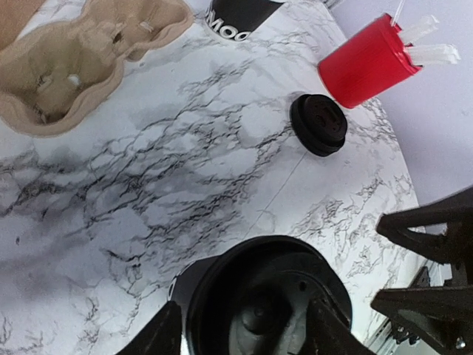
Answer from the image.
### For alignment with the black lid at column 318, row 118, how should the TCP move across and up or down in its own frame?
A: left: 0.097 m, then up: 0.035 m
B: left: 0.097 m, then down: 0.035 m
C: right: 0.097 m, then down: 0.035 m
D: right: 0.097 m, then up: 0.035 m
D

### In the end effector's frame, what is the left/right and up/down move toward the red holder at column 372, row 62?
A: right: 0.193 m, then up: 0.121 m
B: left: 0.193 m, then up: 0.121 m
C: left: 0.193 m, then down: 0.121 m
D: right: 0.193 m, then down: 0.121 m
A

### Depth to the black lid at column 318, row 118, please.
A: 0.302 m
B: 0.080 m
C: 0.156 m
A

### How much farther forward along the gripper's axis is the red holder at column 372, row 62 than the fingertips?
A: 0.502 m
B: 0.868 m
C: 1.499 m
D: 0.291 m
D

